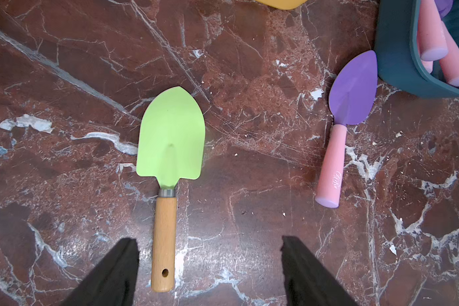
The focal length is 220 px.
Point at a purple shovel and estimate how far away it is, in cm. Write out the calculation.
Location: (352, 93)
Endpoints: (316, 201), (367, 51)
Size in the image = √((367 − 316)² + (201 − 51)²) = 158 px
True size ≈ 21.1 cm
Distance from the camera = focal length × true size ÷ size in the image = 220 × 21.1 ÷ 158 = 29.4 cm
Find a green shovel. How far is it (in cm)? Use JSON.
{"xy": [173, 124], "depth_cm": 25.1}
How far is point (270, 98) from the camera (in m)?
0.289
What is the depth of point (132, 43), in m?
0.249
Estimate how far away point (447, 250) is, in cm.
36.0
